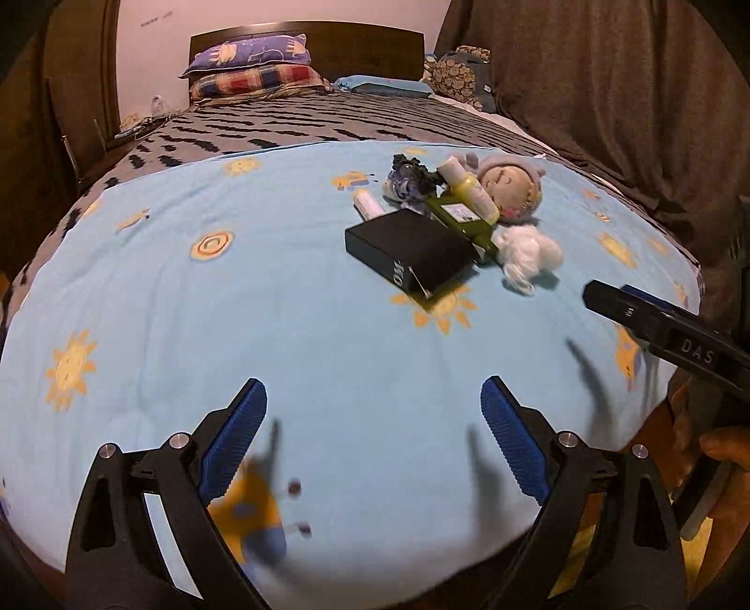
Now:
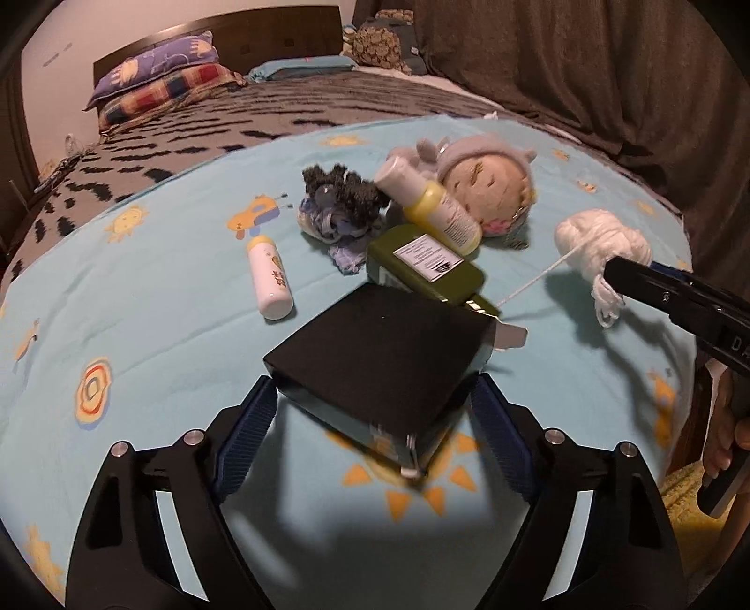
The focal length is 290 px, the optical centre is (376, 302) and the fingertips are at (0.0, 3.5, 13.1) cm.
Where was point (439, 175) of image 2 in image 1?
[478, 176]
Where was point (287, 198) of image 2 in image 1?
[374, 176]
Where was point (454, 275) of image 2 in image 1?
[473, 223]
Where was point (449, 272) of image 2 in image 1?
[471, 221]
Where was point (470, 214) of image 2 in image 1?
[493, 201]
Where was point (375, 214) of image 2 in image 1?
[433, 187]
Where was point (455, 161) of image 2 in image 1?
[488, 167]
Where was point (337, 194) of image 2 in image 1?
[413, 170]
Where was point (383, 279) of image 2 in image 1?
[432, 218]
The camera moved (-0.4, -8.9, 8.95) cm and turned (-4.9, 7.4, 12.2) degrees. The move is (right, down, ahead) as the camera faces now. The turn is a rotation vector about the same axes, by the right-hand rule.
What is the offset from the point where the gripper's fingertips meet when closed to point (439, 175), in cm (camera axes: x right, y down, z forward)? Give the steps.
Match in image 1: (478, 176)
Lens distortion: too large to triangulate
Estimated depth ~ 18.9 cm
Right of the camera ~ 4.5 cm
Down from the camera ~ -9.0 cm
Offset = (right, down, depth) - fingertips = (4.5, -9.0, 18.9) - (0.0, 3.5, 13.1) = (4.5, -12.5, 5.8) cm
Between the fingers? no
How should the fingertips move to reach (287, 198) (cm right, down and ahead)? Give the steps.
Match in image 1: (374, 176)
Lens distortion: too large to triangulate
Estimated depth ~ 23.7 cm
Right of the camera ~ -7.9 cm
Down from the camera ~ -9.2 cm
Offset = (right, down, depth) - fingertips = (-7.9, -9.2, 23.7) - (0.0, 3.5, 13.1) = (-7.9, -12.7, 10.6) cm
Between the fingers? no
